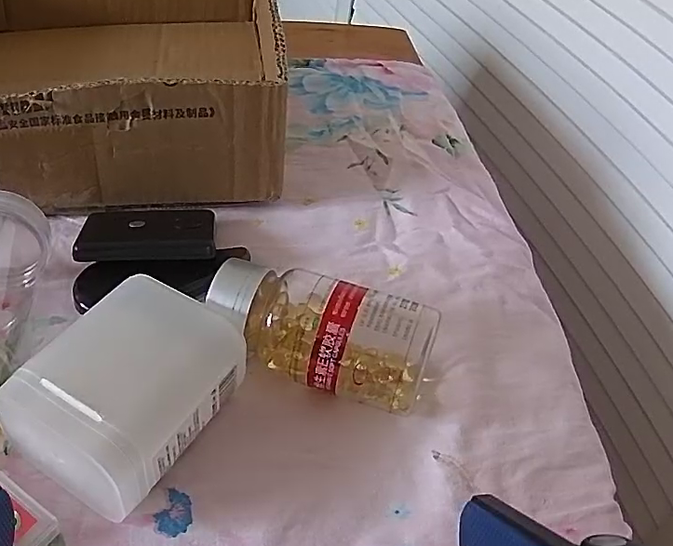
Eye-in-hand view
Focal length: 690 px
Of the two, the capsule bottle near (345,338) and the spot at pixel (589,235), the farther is the spot at pixel (589,235).
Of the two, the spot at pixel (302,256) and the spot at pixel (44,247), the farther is the spot at pixel (302,256).
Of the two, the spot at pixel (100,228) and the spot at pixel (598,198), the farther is the spot at pixel (598,198).
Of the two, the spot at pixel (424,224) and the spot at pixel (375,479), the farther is the spot at pixel (424,224).
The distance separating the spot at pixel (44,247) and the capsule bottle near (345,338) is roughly 15 cm.
